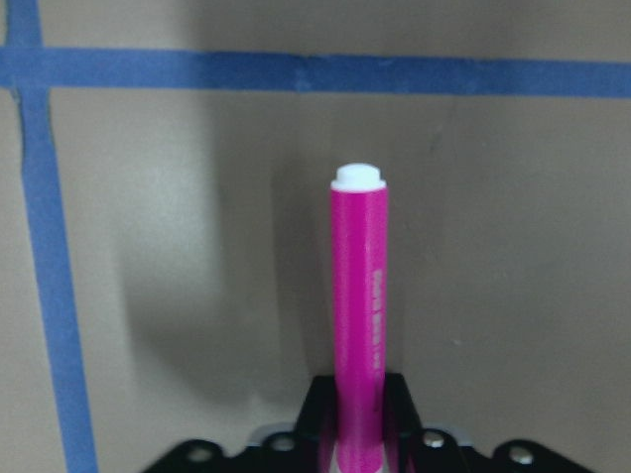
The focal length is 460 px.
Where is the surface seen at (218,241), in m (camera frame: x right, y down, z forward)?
(-0.030, 0.002, 0.141)

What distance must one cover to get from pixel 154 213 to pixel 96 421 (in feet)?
0.250

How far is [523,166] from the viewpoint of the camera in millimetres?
138

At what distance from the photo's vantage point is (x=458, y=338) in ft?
0.501

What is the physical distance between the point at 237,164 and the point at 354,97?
0.039 m

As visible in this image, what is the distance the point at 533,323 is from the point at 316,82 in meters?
0.105

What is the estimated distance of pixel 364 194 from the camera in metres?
0.126

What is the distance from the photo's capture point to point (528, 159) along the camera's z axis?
138 millimetres

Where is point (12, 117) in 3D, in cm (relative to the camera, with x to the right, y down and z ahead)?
(-8.4, -3.3, 12.8)

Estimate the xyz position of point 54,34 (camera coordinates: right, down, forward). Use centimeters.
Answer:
(-7.0, -5.4, 12.4)

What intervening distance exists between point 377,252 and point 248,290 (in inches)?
1.72

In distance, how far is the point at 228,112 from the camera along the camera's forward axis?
0.132 meters

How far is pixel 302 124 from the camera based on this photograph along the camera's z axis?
13.4 centimetres

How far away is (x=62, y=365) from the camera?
0.149 metres

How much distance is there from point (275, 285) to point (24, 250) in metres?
0.076

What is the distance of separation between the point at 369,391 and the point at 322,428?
0.021 m

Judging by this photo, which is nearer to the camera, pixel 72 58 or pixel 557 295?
pixel 72 58

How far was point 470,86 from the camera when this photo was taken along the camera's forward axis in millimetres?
134

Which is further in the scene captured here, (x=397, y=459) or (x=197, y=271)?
(x=197, y=271)

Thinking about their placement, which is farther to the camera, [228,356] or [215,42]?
[228,356]

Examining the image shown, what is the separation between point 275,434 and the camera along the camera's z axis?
0.119 metres
